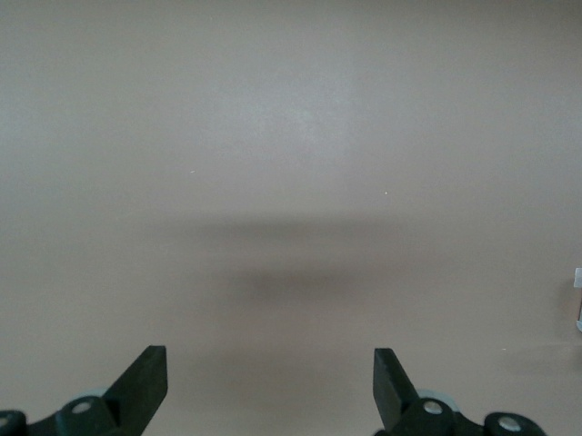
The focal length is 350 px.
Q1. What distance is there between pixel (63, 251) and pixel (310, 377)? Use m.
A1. 0.418 meters

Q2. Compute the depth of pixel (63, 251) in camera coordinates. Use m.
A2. 0.516 meters

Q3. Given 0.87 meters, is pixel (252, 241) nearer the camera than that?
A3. yes

